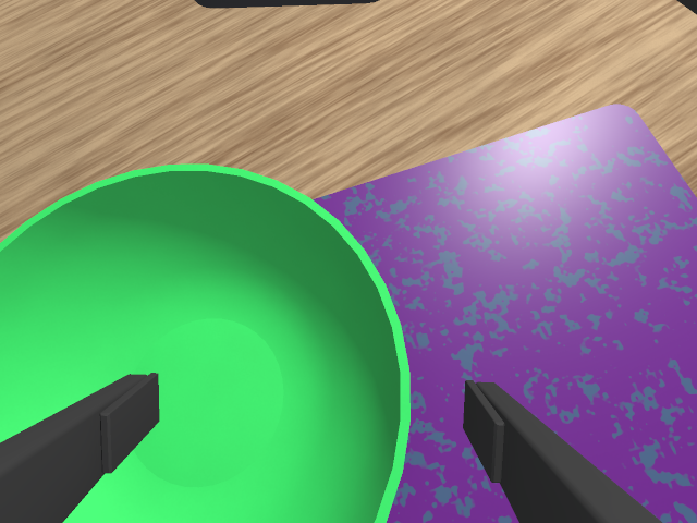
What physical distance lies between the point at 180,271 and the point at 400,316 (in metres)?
0.098

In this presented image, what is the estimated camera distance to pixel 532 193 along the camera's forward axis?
212 mm

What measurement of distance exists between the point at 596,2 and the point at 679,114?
0.082 meters

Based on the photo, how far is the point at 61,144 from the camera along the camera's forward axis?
0.241 metres

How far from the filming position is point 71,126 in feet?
0.803

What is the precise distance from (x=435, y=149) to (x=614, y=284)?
102 mm

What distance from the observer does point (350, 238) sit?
0.154 metres

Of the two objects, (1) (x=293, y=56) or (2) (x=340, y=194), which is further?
(1) (x=293, y=56)

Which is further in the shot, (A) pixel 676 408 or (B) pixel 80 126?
(B) pixel 80 126

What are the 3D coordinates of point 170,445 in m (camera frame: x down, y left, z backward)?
(0.074, 0.071, -0.179)

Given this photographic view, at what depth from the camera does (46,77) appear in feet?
0.848

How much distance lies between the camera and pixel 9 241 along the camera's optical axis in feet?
0.534

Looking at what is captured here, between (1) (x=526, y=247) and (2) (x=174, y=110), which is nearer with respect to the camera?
(1) (x=526, y=247)

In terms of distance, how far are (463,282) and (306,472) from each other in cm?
10.1

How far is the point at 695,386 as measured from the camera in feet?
0.584

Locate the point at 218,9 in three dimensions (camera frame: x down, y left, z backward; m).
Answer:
(-0.151, 0.078, -0.269)

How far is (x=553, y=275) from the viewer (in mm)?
198
